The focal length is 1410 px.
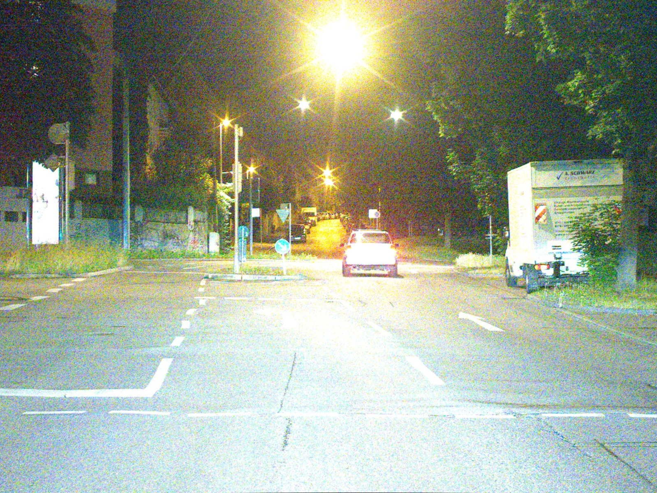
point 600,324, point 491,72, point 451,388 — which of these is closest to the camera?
point 451,388

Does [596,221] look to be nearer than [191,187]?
Yes

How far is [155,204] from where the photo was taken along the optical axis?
70.6 m

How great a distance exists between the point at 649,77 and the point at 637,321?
5.11 meters

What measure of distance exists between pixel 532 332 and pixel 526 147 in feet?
70.4

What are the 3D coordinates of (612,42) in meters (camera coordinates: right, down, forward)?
(5.45, -3.89, 26.90)

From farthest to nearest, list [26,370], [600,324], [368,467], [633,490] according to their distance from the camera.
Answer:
[600,324] > [26,370] > [368,467] > [633,490]

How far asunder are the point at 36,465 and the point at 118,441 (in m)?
1.08

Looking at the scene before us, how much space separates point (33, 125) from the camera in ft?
158

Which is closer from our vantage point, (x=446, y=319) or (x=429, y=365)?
(x=429, y=365)

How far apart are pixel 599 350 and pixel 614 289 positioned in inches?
434

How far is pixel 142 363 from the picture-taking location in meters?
15.7

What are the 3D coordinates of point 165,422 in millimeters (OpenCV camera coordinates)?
(-1281, 1370, 11069)

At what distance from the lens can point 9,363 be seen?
612 inches

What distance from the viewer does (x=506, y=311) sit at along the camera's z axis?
2683 cm

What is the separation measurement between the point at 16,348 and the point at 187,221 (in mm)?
54895

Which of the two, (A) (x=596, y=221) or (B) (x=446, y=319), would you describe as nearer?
(B) (x=446, y=319)

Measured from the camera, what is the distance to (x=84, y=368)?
15262mm

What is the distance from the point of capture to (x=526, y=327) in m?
22.6

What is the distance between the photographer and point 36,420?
11119 mm

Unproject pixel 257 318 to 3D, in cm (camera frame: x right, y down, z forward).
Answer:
(-116, 117, 2296)

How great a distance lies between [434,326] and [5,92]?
96.8 feet

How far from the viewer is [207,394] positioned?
13047mm
